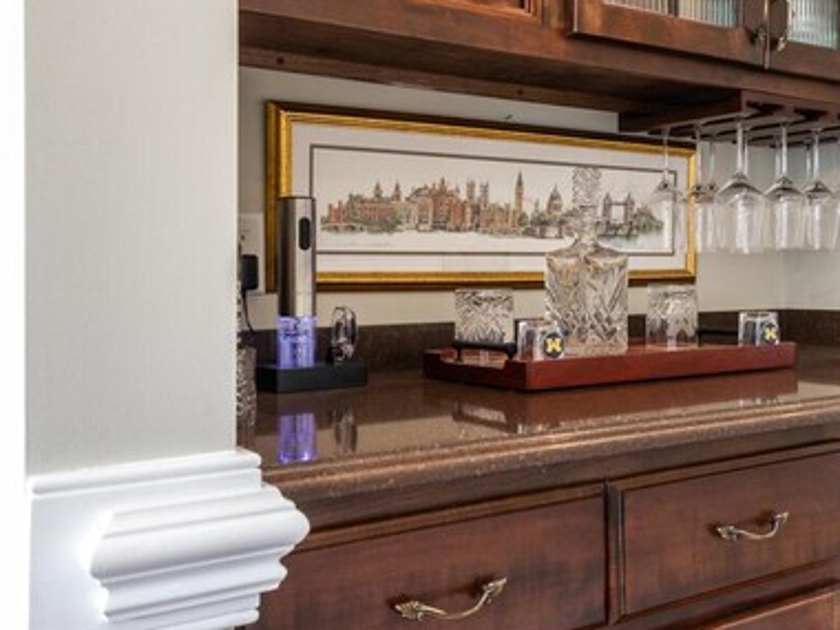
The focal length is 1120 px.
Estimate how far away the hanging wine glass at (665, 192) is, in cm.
213.9
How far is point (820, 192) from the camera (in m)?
2.162
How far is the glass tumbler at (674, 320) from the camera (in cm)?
184.8
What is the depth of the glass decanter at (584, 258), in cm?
161.0
